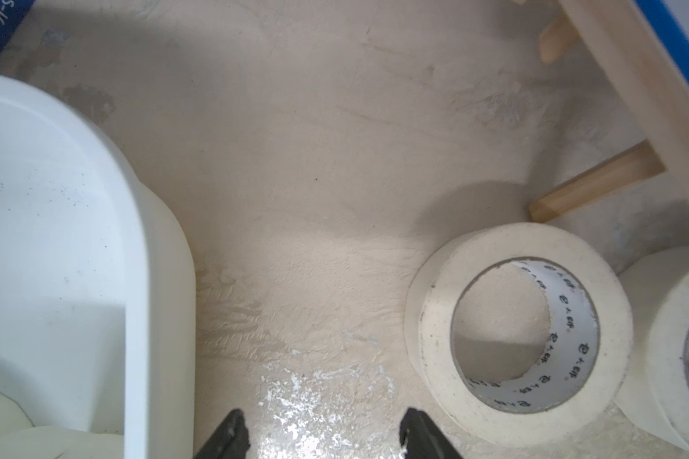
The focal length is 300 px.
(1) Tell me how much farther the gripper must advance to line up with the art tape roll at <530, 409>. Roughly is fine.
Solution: Still 5cm.
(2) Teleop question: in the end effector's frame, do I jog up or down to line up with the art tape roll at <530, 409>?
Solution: Move the gripper down.
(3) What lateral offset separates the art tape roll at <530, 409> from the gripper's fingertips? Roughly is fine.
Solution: Best guess: 11cm to the right.
